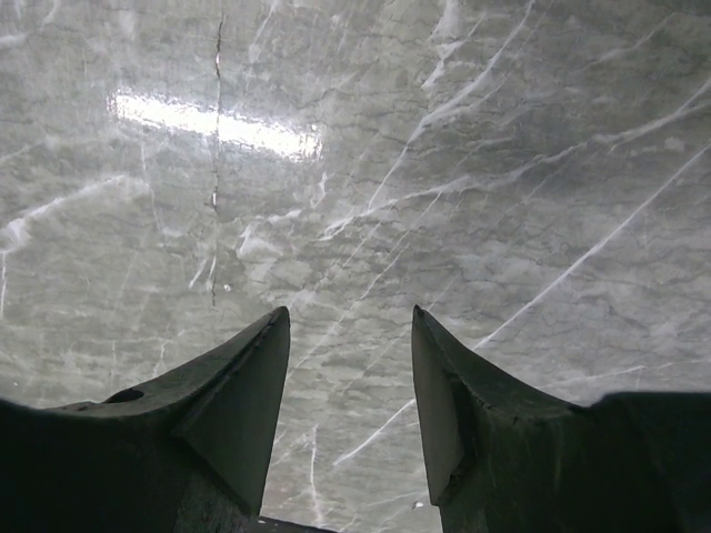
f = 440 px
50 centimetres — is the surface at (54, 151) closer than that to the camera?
yes

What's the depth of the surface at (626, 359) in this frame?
Estimated at 25.2 centimetres.

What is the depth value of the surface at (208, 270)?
About 24.6 centimetres from the camera.

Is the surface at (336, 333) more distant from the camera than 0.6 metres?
no

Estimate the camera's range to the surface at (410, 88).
Somewhere near 18.4 centimetres.

